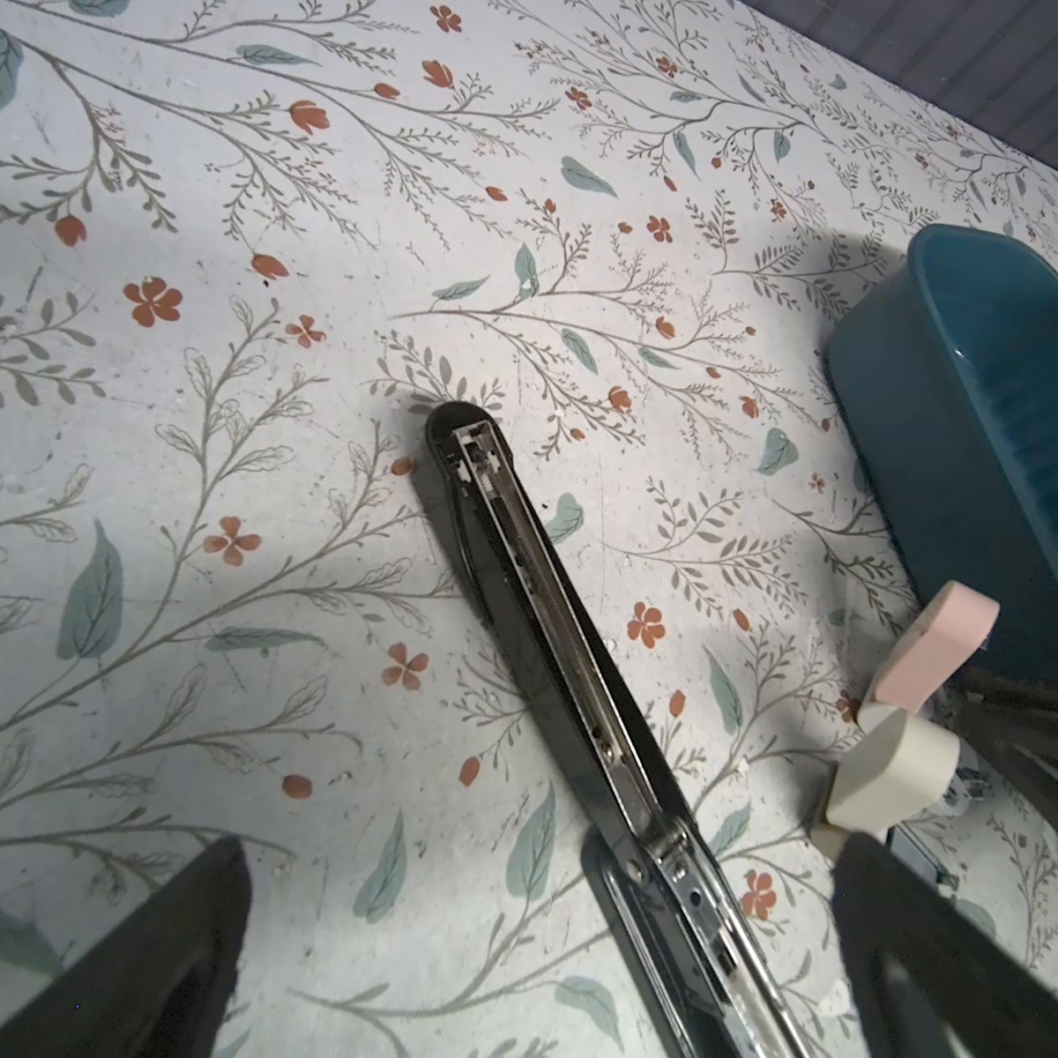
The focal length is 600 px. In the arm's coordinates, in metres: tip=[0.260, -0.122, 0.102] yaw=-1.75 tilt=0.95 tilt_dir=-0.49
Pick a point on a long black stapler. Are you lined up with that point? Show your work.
Long black stapler: at (545, 605)
Going straight down, the gripper lands at: (409, 846)
Gap right in the picture ≈ 0.030 m
Gap up in the picture ≈ 0.062 m
Picture right, in the arm's axes = (cos(yaw), sin(yaw)) = (cos(-1.75), sin(-1.75)) = (-0.178, -0.984)
Picture up, in the arm's axes = (-sin(yaw), cos(yaw)) = (0.984, -0.178)
Move = gap right × picture right + gap up × picture up = 0.030 × (-0.178, -0.984) + 0.062 × (0.984, -0.178) = (0.056, -0.041) m
New position = tip + move = (0.260, -0.122) + (0.056, -0.041) = (0.316, -0.163) m
Length of the move = √(0.056² + (-0.041)²) = 0.069 m
Lined up (within 0.02 m)? 0.069 ≥ 0.02, so no
